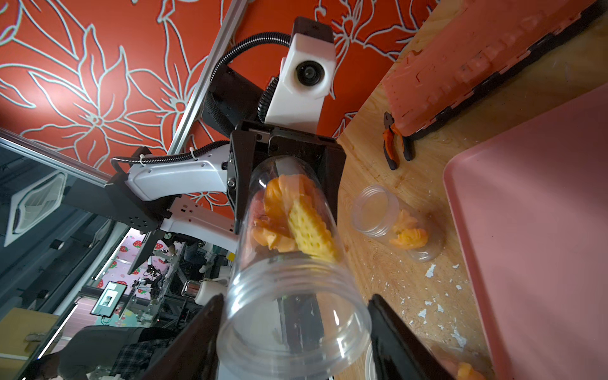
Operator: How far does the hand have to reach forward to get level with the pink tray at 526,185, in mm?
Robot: approximately 166 mm
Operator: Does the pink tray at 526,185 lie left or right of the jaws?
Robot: right
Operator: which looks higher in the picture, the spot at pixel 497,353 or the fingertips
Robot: the fingertips
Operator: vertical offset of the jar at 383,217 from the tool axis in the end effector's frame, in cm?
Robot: 6.0 cm down
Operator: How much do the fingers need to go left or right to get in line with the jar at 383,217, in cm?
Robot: 10.3 cm to the right
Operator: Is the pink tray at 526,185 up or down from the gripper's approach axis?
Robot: down
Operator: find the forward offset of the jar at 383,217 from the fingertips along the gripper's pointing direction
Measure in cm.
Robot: approximately 15.5 cm
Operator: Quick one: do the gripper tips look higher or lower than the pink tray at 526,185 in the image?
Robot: lower
